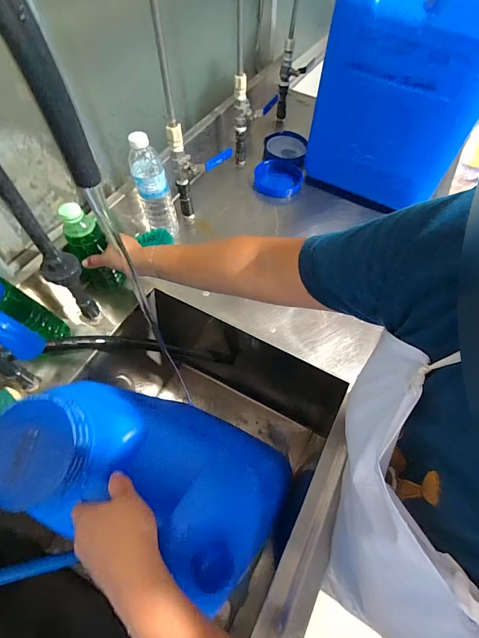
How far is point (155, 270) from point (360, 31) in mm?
556

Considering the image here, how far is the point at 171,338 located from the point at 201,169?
40.7 cm

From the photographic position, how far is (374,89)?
61.4 centimetres

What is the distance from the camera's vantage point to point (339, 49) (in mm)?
614

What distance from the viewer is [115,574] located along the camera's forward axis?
0.270 m

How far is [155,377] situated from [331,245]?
69.7 cm

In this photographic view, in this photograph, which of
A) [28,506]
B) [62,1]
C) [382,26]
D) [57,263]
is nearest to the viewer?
[28,506]

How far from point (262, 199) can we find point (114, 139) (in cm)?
34.1

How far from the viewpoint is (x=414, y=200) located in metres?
0.748

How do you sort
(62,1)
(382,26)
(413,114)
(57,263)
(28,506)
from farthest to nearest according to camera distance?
(62,1), (413,114), (382,26), (57,263), (28,506)

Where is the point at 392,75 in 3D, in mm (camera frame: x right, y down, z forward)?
(285, -451, 589)

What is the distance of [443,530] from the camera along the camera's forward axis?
0.196 m

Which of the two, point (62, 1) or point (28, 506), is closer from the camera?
point (28, 506)

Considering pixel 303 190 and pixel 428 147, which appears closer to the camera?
pixel 428 147

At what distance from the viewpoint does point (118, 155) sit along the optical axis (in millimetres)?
744

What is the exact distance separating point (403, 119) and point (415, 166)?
10.3 cm

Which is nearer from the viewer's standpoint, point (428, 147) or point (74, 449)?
point (74, 449)

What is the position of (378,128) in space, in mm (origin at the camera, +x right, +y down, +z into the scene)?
(291, -395, 660)

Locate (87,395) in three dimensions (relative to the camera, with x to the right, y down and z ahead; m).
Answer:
(-0.191, 0.099, 0.433)

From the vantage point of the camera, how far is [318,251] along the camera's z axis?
0.338 m

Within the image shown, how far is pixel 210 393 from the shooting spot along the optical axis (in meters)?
0.911

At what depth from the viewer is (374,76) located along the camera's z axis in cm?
59.9

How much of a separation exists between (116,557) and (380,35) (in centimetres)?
83.2
